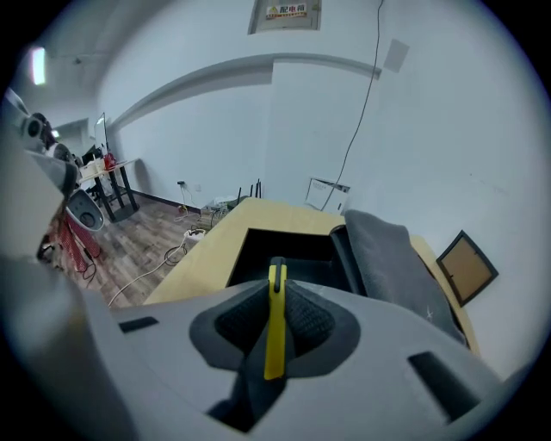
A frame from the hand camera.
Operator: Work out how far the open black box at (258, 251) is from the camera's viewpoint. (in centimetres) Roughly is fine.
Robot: 20 centimetres
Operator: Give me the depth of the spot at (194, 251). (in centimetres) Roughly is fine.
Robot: 20 centimetres
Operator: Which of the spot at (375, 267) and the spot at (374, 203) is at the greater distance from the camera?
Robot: the spot at (374, 203)
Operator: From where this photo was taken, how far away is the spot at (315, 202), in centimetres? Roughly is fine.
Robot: 92 centimetres
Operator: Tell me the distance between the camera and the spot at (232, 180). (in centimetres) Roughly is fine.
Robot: 116 centimetres
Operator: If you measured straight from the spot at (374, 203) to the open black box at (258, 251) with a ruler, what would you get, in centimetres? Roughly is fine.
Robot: 77 centimetres
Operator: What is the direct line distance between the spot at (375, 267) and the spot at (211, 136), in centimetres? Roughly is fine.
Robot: 135 centimetres
